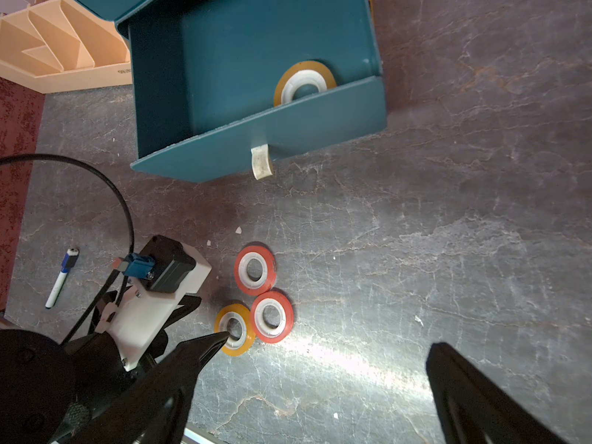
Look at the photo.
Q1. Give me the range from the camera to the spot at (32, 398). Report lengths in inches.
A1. 5.5 in

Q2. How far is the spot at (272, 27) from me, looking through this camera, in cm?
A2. 22.1 cm

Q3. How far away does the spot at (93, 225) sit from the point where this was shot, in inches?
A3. 17.0 in

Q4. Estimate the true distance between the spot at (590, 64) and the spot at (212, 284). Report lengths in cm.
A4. 42.7 cm

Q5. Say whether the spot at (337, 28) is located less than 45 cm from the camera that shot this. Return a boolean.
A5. True

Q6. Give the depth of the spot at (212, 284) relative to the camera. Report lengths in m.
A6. 0.329 m

